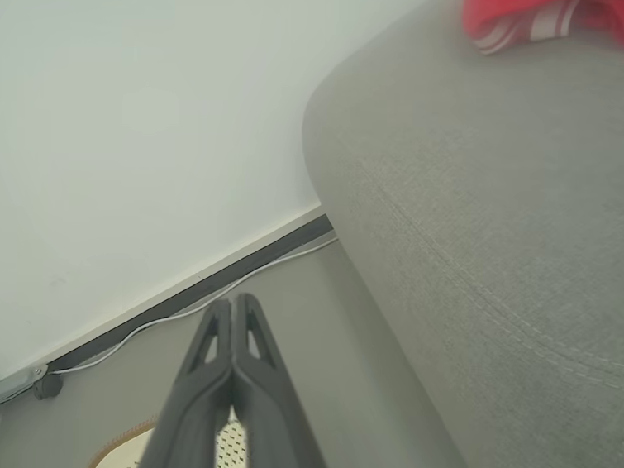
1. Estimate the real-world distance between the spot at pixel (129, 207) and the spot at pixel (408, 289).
60 cm.
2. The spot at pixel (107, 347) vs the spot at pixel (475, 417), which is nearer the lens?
The spot at pixel (475, 417).
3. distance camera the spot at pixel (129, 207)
73 cm.
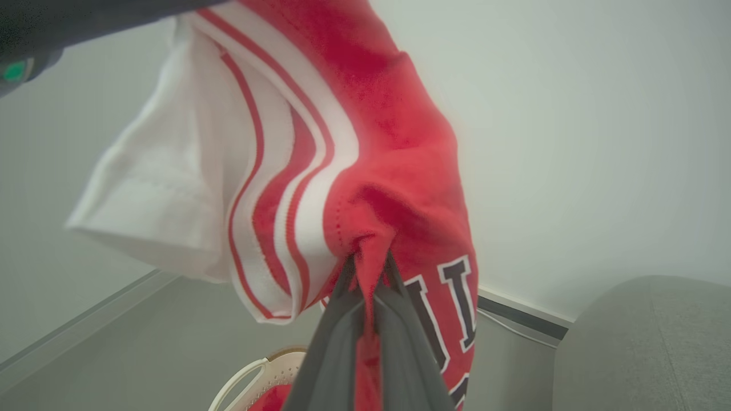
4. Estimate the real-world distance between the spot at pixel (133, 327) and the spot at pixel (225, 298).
23 cm.
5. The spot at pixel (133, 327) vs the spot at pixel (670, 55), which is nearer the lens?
The spot at pixel (670, 55).
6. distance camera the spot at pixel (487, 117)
53 cm.
